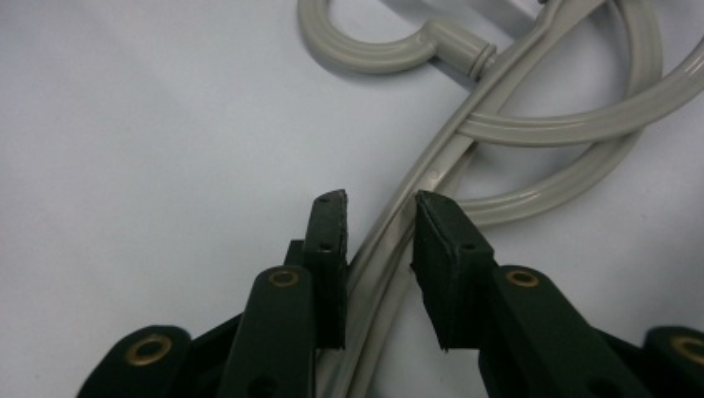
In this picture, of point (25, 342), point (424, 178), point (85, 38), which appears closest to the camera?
point (424, 178)

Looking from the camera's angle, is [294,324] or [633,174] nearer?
[294,324]

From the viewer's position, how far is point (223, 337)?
6.6cm

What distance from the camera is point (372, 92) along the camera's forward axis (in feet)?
0.44

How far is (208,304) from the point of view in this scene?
12.0 centimetres

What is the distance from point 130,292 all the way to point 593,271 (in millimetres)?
154

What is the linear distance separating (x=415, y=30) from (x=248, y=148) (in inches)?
3.12

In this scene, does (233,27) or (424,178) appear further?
(233,27)

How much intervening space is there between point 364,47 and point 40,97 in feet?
0.43

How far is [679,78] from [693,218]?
0.05 meters

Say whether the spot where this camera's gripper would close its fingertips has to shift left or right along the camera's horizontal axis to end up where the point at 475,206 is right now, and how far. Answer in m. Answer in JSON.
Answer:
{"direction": "right", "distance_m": 0.029}

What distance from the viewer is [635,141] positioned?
0.11 meters

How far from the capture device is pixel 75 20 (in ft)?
0.50

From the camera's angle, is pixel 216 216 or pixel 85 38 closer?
pixel 216 216

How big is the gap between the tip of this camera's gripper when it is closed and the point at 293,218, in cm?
3.2

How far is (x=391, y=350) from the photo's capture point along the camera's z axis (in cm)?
11.3

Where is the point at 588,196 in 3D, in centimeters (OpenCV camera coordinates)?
(8.0, -0.1, 12.1)

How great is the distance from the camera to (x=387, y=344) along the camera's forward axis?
11.4cm

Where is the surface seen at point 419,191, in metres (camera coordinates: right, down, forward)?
(0.017, -0.002, 0.093)

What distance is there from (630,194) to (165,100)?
6.76 inches

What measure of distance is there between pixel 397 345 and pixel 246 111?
0.10m

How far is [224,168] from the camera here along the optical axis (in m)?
0.13

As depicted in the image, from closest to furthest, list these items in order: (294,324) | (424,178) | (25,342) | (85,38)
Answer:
(294,324), (424,178), (25,342), (85,38)

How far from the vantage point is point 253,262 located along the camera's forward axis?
12.3cm

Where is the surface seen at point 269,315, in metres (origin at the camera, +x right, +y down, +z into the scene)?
(-0.013, 0.019, 0.059)

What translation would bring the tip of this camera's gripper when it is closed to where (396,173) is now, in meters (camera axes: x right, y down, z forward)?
(0.007, -0.015, 0.015)

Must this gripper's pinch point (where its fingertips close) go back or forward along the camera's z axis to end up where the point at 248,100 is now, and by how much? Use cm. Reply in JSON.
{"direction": "forward", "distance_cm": 2.6}
